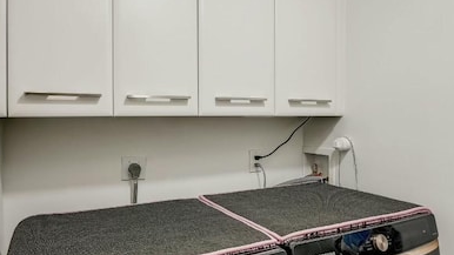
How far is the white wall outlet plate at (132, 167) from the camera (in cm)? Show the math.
Edge pixels: (121, 168), (145, 168)
Actual size ≈ 11.7 cm
Size in the image = 145 − 121 = 24 px
Focal length ≈ 320 px
Distance = focal length × actual size ÷ size in the image = 320 × 11.7 ÷ 24 = 156.0 cm
